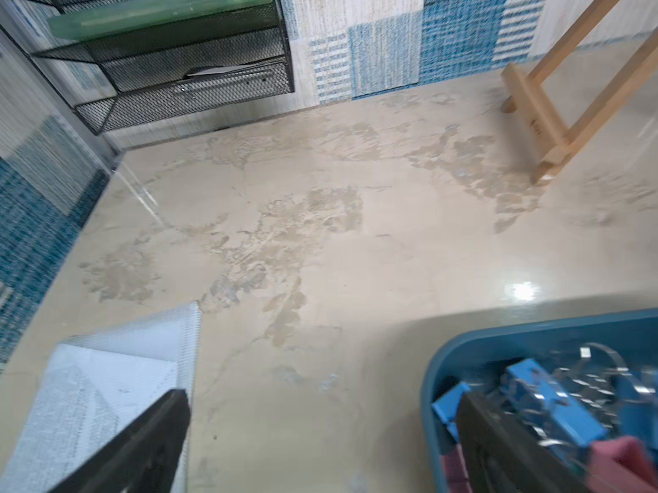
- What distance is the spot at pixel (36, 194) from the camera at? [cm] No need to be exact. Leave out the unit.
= 44
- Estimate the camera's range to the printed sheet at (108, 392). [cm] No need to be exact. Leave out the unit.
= 27
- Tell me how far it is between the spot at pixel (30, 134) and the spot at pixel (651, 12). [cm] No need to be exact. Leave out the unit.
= 107
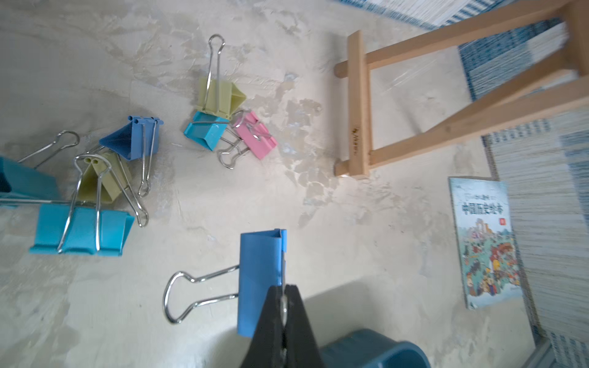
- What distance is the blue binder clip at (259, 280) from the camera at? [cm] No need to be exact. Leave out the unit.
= 10
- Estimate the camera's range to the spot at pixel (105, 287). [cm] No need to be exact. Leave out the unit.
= 17
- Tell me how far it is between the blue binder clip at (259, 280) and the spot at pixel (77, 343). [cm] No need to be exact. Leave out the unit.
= 18
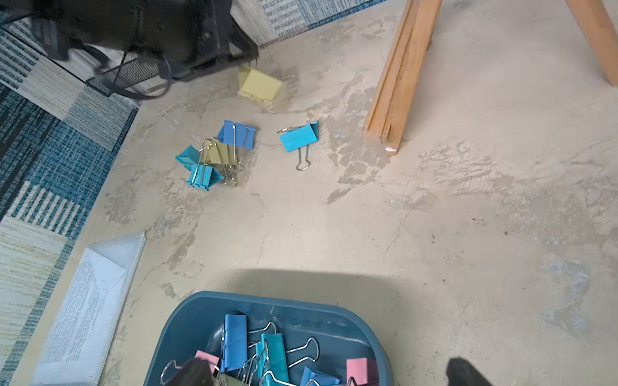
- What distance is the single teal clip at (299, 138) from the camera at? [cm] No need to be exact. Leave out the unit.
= 44
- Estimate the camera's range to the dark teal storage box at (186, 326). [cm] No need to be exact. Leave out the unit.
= 35
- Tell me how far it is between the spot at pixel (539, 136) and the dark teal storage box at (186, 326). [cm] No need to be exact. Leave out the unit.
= 41
